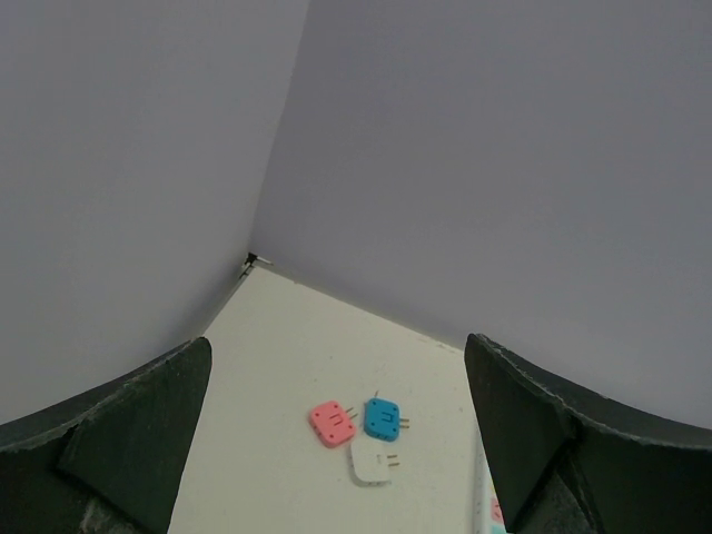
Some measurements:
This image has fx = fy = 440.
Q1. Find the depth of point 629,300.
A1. Approximately 32.3 in.

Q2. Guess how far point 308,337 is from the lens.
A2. About 31.4 in.

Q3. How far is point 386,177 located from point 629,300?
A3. Straight line: 20.4 in.

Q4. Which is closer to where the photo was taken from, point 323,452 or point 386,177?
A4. point 323,452

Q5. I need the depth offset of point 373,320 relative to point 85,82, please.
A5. It's 22.9 in farther away.

